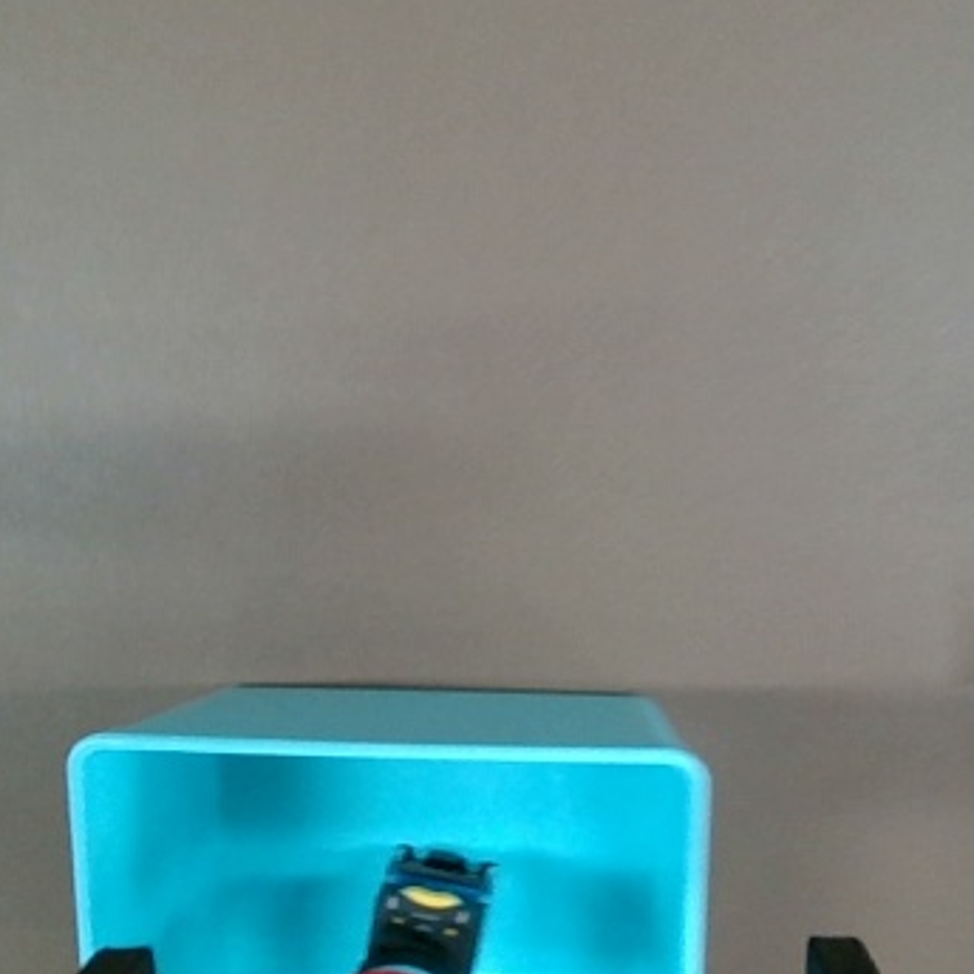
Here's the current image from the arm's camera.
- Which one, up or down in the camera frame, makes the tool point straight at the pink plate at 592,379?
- Pink plate not found.
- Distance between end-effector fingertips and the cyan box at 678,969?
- 10.7 cm.
